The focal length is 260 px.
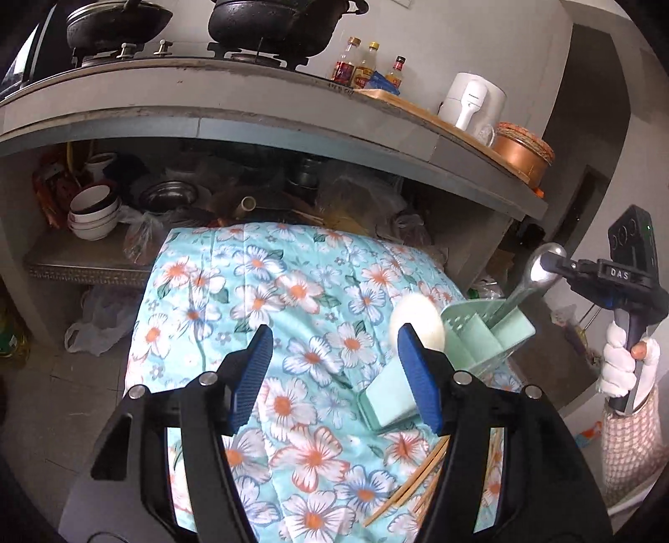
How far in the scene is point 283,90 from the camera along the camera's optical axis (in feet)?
0.89

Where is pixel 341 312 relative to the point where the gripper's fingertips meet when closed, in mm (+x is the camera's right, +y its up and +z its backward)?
(8, -30, -220)

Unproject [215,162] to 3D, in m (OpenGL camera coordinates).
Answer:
(-0.351, 0.299, -0.643)

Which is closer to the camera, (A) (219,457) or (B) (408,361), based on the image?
(A) (219,457)

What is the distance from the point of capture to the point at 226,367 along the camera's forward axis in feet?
0.26

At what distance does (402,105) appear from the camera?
0.34 m

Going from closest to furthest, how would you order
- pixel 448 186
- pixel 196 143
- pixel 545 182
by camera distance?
pixel 448 186 < pixel 196 143 < pixel 545 182

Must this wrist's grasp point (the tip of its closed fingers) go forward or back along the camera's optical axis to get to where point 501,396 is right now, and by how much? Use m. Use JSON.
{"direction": "back", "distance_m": 0.065}

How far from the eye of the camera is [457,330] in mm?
280

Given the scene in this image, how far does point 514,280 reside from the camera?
2.18 m

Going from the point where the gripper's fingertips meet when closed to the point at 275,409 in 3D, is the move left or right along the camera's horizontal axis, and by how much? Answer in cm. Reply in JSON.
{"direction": "left", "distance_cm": 5.8}

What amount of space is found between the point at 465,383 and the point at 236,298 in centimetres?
29.0

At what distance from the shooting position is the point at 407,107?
13.61 inches

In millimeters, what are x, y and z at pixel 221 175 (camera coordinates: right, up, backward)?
(-330, 260, -652)

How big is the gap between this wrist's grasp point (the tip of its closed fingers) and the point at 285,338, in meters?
0.17

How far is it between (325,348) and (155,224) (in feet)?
1.48

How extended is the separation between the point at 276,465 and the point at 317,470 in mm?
38

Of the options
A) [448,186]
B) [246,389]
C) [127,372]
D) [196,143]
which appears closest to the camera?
[246,389]

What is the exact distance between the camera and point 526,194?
56.3 centimetres

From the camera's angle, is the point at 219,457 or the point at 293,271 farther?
the point at 293,271

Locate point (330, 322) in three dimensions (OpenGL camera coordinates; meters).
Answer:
(-0.008, -0.074, -0.333)

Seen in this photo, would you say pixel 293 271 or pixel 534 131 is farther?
pixel 534 131

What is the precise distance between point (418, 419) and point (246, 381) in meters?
0.27

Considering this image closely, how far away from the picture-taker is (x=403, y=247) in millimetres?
562

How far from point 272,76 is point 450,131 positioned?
0.31 m

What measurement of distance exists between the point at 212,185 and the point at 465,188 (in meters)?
0.66

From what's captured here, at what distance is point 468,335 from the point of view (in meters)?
0.27
